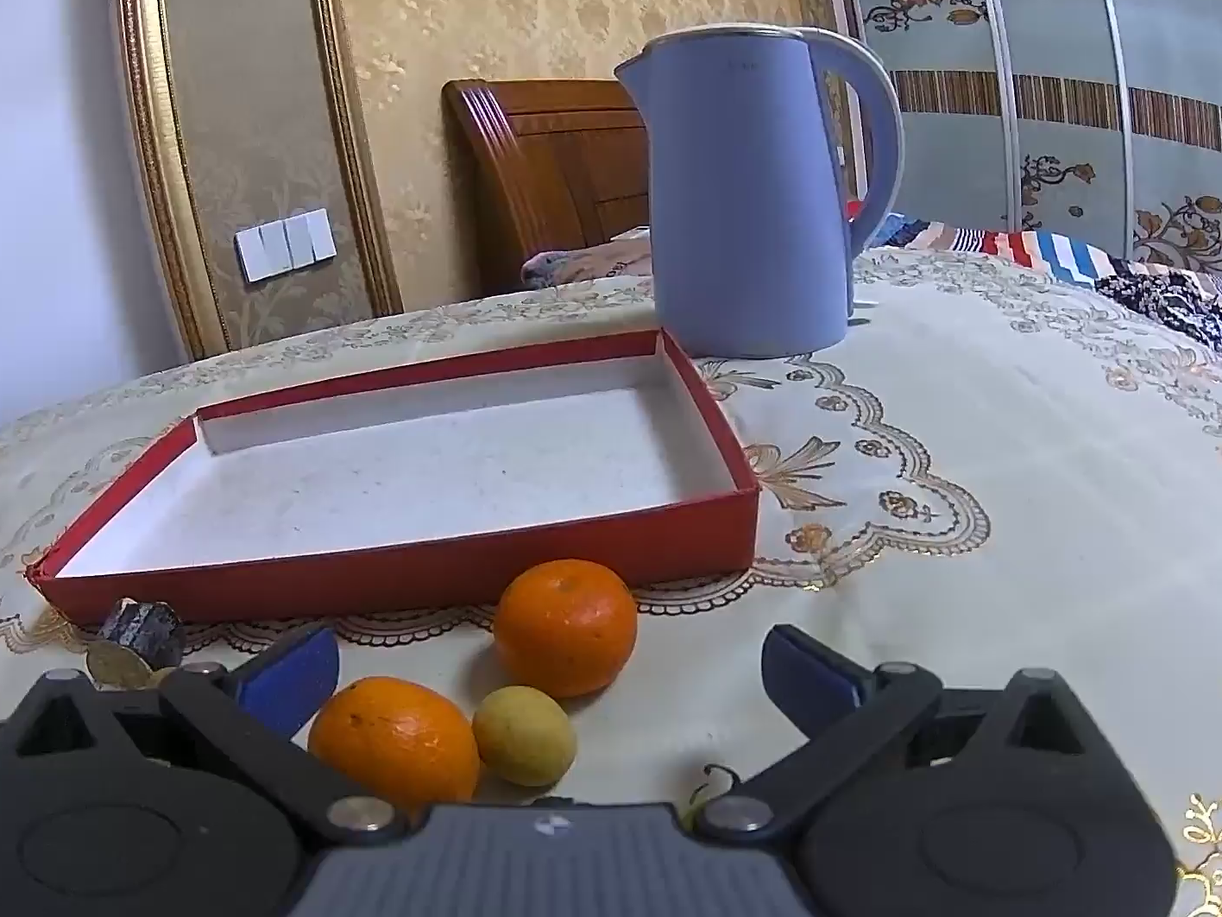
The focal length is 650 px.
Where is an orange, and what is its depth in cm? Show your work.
Pixel: (565, 624)
Endpoints: (501, 599), (630, 654)
Apparent span = sqrt((630 - 501)**2 + (654 - 599)**2) = 140 px
Actual span ~ 4.2 cm
Distance from the camera = focal length * actual span / apparent span = 650 * 4.2 / 140 = 19.5 cm
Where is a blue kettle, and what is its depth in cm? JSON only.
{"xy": [752, 238], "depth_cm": 39.6}
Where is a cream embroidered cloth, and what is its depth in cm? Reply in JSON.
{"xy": [1016, 472], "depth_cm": 24.8}
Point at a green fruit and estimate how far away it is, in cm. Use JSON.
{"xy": [526, 741], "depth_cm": 15.5}
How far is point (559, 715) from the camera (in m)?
0.163
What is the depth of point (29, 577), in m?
0.231
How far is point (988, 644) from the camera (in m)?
0.168
